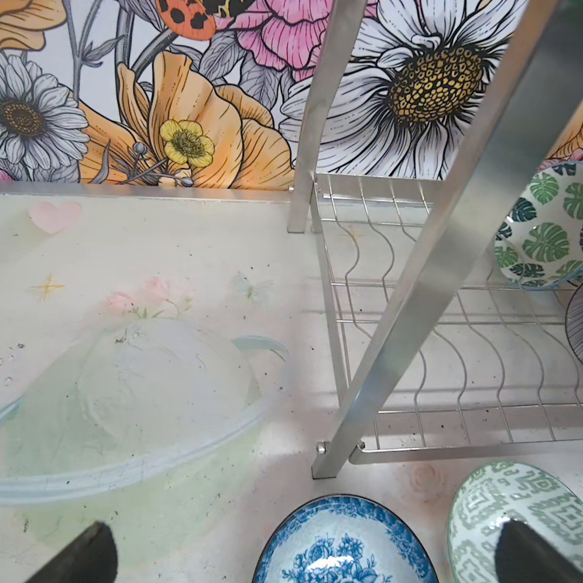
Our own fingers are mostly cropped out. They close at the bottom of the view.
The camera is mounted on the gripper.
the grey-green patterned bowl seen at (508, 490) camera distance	12.2 inches
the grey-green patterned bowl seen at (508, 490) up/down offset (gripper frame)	6.3 inches down
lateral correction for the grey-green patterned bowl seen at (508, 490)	right
